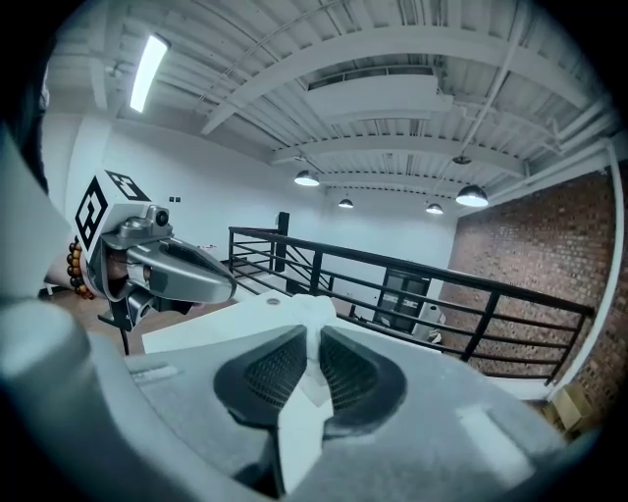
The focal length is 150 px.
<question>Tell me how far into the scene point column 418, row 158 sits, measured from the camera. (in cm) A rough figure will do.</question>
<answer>264 centimetres</answer>
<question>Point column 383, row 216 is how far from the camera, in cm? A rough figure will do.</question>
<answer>570 centimetres</answer>
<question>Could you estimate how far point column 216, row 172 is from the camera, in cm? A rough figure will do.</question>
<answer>258 centimetres</answer>
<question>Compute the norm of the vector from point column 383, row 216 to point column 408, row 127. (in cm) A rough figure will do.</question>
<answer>413 centimetres</answer>
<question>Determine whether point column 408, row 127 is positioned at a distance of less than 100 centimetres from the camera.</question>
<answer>no</answer>
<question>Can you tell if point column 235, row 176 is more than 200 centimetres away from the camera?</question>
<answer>yes</answer>
